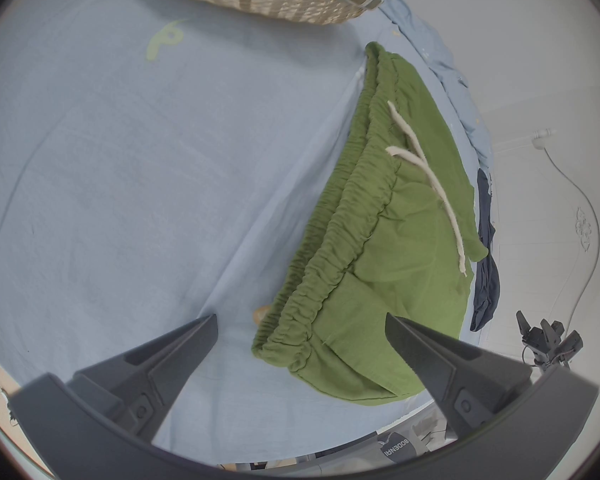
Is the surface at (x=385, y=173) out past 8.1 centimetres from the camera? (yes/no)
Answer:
Yes
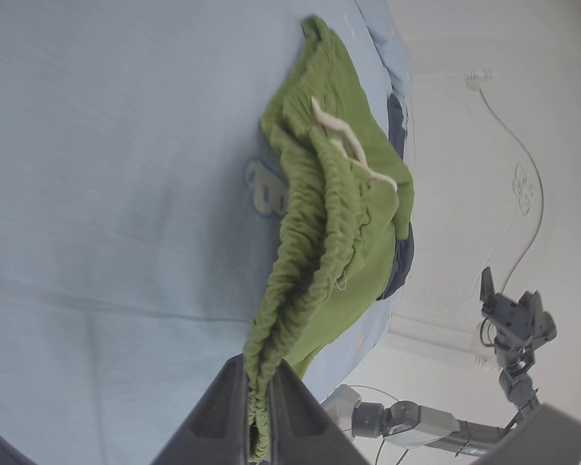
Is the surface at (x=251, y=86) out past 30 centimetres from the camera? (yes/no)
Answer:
No
